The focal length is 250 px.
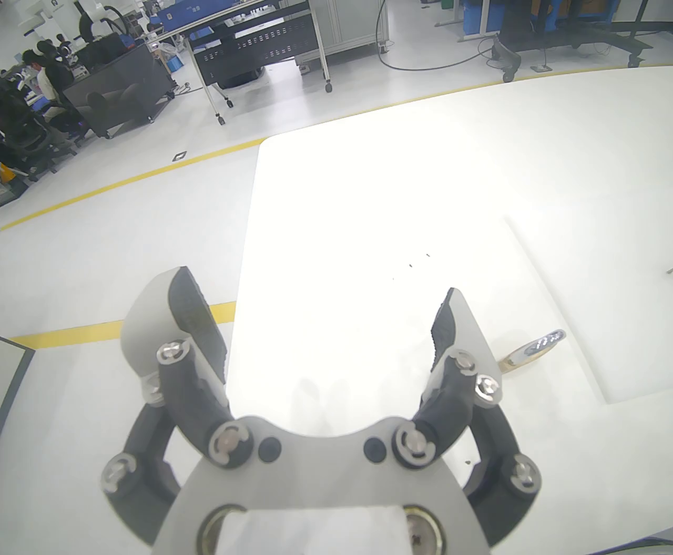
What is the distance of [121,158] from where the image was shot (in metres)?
2.551

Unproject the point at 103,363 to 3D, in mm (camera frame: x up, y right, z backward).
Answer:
(-440, -1138, -1216)

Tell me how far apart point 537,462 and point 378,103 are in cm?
226.6

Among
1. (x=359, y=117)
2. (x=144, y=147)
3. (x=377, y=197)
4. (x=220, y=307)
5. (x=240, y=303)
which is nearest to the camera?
(x=240, y=303)

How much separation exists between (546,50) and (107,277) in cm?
377.2

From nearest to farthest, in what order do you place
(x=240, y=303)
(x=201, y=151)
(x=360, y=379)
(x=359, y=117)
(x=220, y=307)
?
(x=360, y=379), (x=240, y=303), (x=359, y=117), (x=220, y=307), (x=201, y=151)

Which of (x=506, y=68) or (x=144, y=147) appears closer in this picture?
(x=506, y=68)

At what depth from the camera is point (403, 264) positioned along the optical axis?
0.282 meters

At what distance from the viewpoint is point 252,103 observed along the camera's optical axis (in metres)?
2.442

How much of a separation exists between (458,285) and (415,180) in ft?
0.562

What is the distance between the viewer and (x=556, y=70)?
1.665 metres

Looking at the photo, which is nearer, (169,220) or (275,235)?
(275,235)

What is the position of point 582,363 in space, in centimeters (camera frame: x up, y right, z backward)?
(-7.2, 21.0, -19.2)

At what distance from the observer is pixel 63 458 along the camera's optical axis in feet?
3.191

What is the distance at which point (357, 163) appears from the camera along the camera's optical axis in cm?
39.6

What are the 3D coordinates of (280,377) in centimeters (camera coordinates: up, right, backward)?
(-10.0, -4.6, -24.8)

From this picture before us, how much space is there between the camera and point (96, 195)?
2.224 m

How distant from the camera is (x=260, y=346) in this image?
27.1 cm

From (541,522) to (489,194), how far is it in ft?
1.041

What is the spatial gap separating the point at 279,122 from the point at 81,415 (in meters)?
2.305

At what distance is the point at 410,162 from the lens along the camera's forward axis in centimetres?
36.9

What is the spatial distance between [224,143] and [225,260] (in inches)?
52.38
